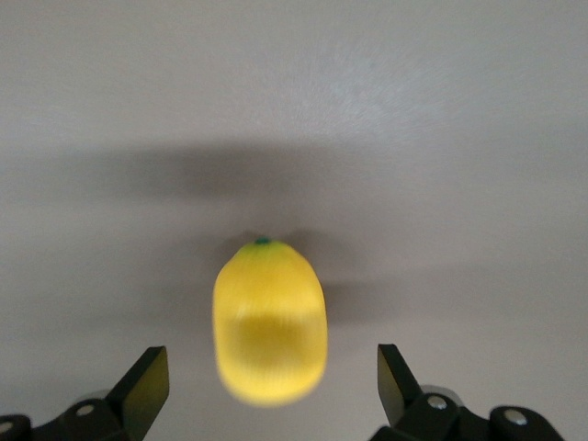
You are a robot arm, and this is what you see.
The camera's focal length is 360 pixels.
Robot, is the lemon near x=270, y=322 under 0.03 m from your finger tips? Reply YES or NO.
YES
